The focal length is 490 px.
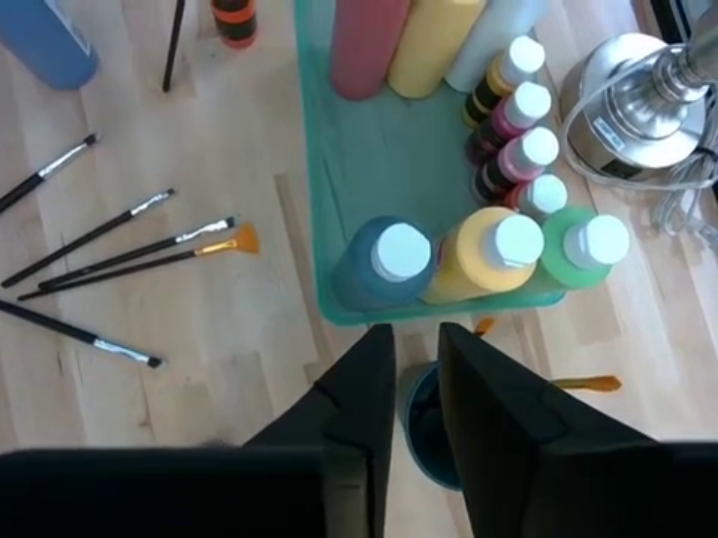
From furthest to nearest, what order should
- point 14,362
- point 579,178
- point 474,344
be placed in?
point 579,178 → point 14,362 → point 474,344

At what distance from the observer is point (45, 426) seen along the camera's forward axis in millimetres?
361

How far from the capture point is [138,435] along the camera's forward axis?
1.205ft

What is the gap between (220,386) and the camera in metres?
0.379

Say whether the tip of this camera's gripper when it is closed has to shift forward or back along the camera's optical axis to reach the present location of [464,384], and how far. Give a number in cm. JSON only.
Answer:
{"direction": "back", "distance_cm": 2.6}

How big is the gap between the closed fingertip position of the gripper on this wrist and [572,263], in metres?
0.194

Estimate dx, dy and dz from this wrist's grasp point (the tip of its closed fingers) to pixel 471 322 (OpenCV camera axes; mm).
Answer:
(80, 28, 299)

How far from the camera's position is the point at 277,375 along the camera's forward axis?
38.5cm

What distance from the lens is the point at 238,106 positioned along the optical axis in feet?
1.335

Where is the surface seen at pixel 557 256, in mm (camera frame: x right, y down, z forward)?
(113, -7, 272)

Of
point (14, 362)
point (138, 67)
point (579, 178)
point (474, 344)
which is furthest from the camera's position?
point (579, 178)

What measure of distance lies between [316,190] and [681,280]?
0.345 metres

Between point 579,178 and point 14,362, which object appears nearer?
point 14,362

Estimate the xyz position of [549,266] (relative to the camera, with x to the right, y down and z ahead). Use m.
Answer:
(0.110, -0.001, 0.274)

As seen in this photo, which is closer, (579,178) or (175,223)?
(175,223)

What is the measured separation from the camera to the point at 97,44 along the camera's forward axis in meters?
0.399

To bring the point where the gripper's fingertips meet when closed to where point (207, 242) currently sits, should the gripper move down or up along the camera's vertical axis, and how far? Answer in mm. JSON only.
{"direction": "up", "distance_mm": 38}

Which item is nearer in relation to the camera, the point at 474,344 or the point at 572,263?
the point at 474,344

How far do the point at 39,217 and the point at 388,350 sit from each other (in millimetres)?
385

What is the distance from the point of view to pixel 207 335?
382 millimetres

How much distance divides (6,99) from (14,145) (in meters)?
0.038

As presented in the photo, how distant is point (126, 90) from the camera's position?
397 millimetres

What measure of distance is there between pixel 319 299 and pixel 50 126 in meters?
0.251

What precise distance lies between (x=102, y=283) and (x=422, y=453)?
0.269 meters

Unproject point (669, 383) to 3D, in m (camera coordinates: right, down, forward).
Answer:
(0.279, 0.103, 0.421)

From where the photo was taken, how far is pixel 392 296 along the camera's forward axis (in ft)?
0.832

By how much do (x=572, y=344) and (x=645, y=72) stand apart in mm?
235
